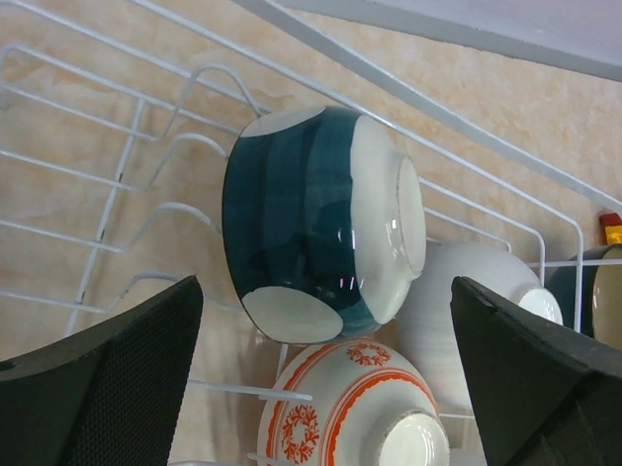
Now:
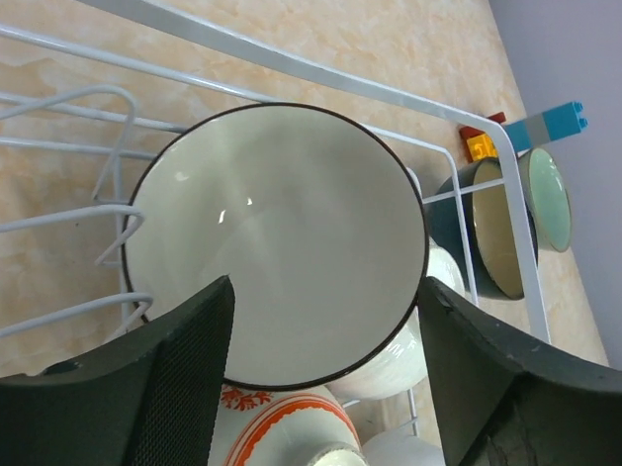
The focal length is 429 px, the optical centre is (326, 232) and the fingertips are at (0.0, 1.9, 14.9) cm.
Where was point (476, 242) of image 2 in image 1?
[590, 316]
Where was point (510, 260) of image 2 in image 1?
out of view
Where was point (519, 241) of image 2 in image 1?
out of view
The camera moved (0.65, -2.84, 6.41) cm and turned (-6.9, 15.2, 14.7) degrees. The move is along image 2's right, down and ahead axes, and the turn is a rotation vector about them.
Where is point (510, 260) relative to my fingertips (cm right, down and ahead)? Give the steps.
Match in image 1: out of view, so can't triangulate
Depth by eye ≈ 34.0 cm
Right of the camera = (x - centre x) × depth / focal length = (510 - 326) × 34.0 / 429 = 14.6 cm
Down from the camera = (y - centre y) × depth / focal length = (260 - 232) × 34.0 / 429 = 2.2 cm
From the fingertips = (right, down, depth) - fingertips = (14.6, 2.2, 34.0) - (0.0, 1.9, 14.9) = (14.6, 0.3, 19.1) cm
Between the fingers? no
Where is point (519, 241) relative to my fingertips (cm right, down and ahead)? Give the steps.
Match in image 1: out of view, so can't triangulate
Depth by eye ≈ 26.7 cm
Right of the camera = (x - centre x) × depth / focal length = (519 - 326) × 26.7 / 429 = 12.0 cm
Down from the camera = (y - centre y) × depth / focal length = (241 - 232) × 26.7 / 429 = 0.6 cm
From the fingertips = (right, down, depth) - fingertips = (12.0, 0.6, 26.7) - (0.0, 1.9, 14.9) = (12.0, -1.3, 11.8) cm
Between the fingers? no
